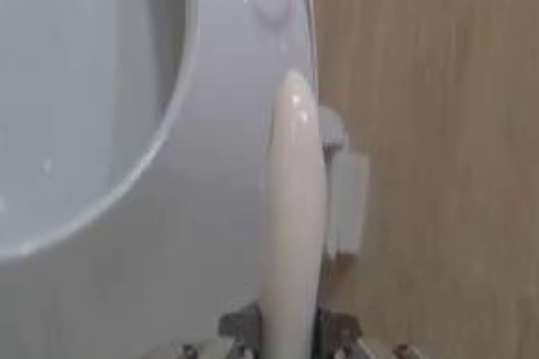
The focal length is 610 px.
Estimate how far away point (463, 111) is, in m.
0.690
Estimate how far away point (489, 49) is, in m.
0.672
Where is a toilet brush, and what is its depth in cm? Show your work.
Pixel: (289, 230)
Edges: (265, 234), (324, 237)
Size in pixels = sqrt((324 - 265)**2 + (237 - 234)**2) = 59 px
Real size ~ 1.7 cm
Distance from the camera = focal length * real size / size in pixels = 610 * 1.7 / 59 = 17.6 cm
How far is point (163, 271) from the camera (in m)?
0.291
